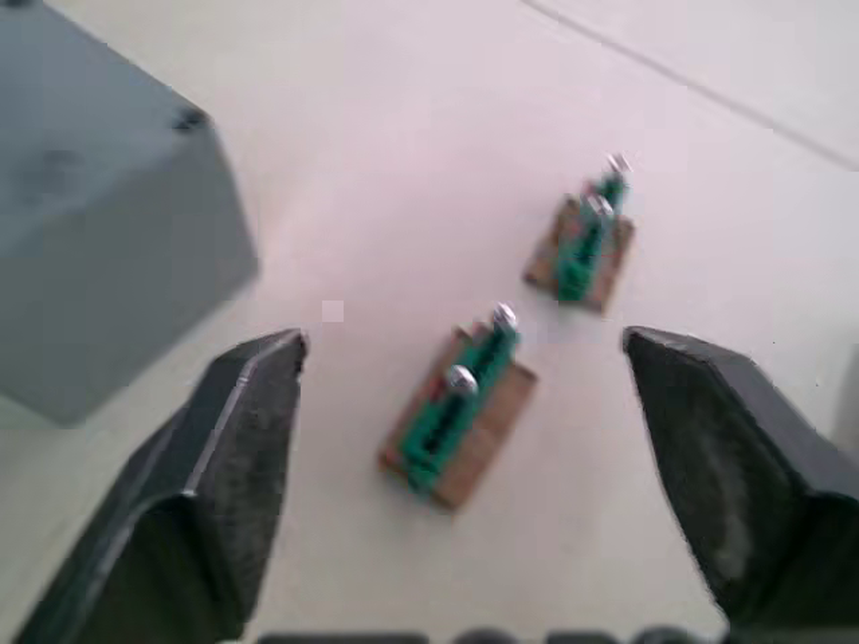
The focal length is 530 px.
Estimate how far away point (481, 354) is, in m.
0.15
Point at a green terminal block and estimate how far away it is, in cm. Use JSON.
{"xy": [436, 432], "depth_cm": 14.3}
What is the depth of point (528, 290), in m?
0.18
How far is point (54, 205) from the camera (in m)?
0.10
